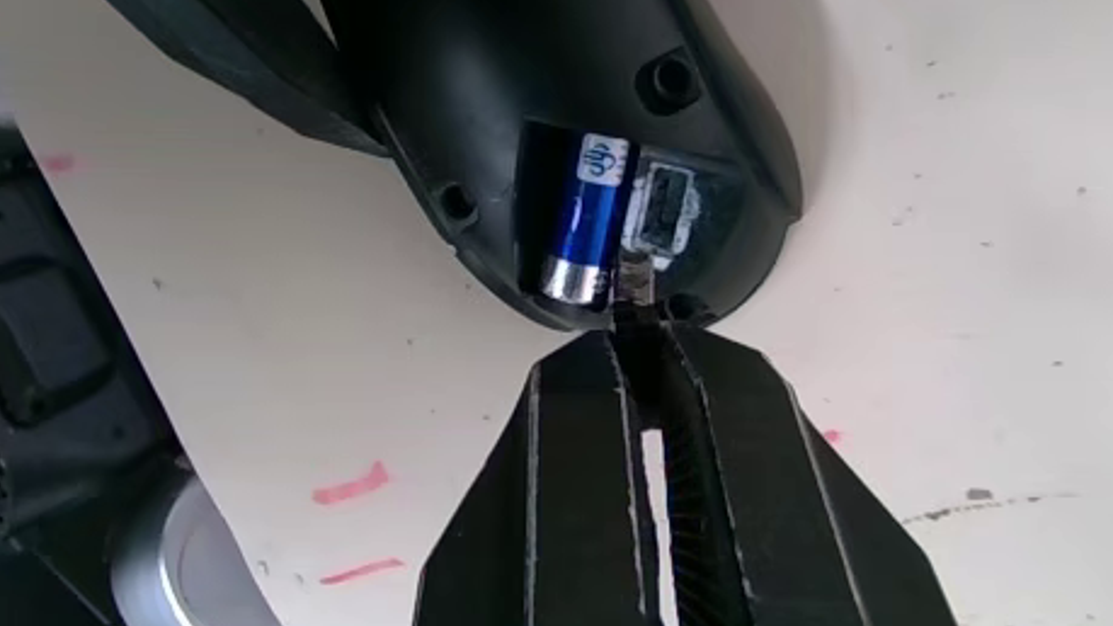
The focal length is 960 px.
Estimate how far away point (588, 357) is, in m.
0.085
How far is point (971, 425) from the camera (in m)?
0.168
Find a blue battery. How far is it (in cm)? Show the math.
Position in the image: (578, 268)
Edge pixels: (570, 301), (608, 136)
Size in the image = √((608 - 570)² + (301 - 136)²) = 169 px
Physical size ≈ 2.9 cm
Distance from the camera = focal length × physical size / size in the image = 960 × 2.9 / 169 = 16.5 cm
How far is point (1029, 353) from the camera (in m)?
0.161
